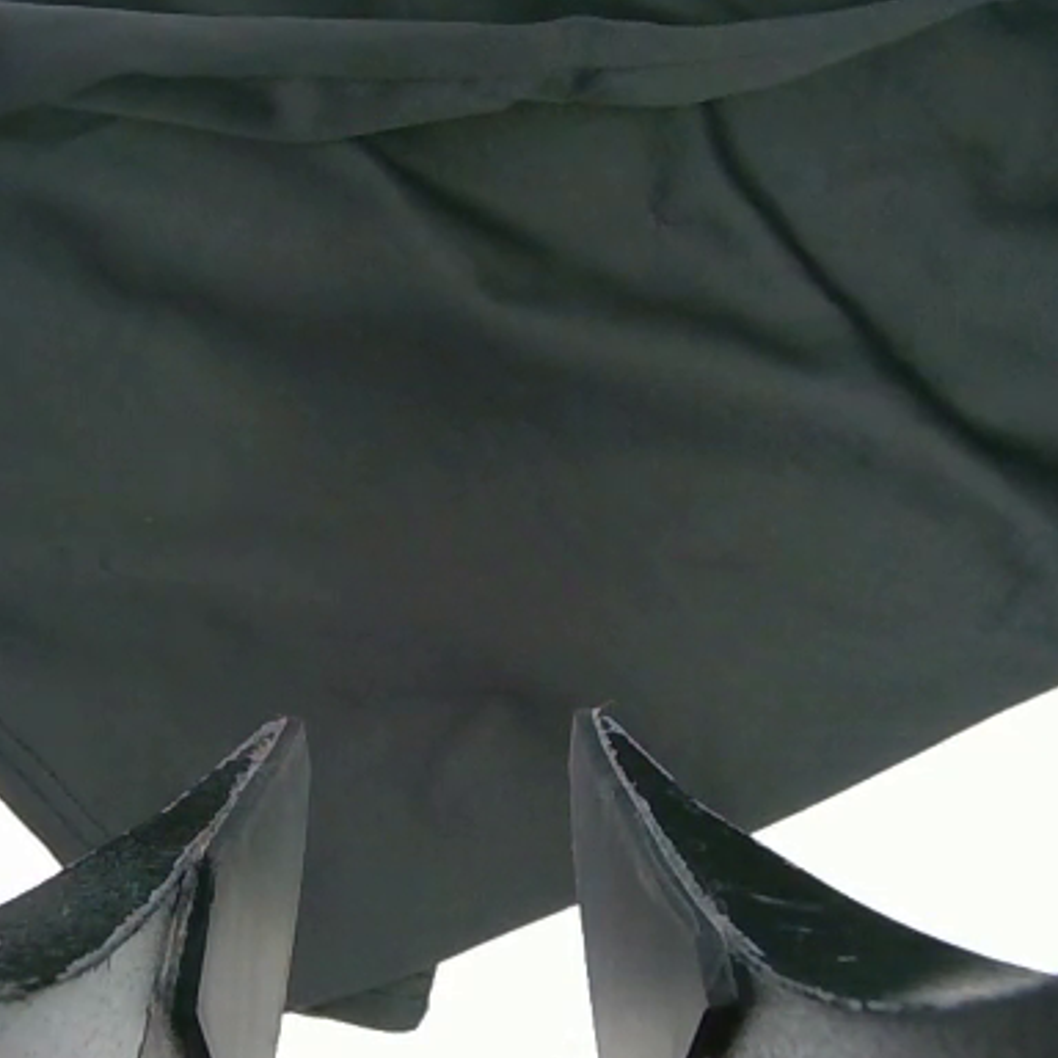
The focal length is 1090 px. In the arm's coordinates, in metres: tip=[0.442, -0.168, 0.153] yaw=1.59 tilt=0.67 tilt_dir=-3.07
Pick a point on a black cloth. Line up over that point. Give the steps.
Black cloth: pixel (486, 411)
Spot straight below the gripper: (463, 568)
Offset right in the picture ~ 0.007 m
Offset up in the picture ~ 0.041 m
Picture right, in the arm's axes = (cos(yaw), sin(yaw)) = (cos(1.59), sin(1.59)) = (-0.019, 1.000)
Picture up, in the arm's axes = (-sin(yaw), cos(yaw)) = (-1.000, -0.019)
Move = offset right * picture right + offset up * picture up = 0.007 * (-0.019, 1.000) + 0.041 * (-1.000, -0.019) = (-0.041, 0.006) m
Target = tip + move = (0.442, -0.168) + (-0.041, 0.006) = (0.401, -0.162) m
Distance to move = sqrt((-0.041)**2 + 0.006**2) = 0.041 m
Already lined up (within 0.02 m)? 0.041 >= 0.02, so no
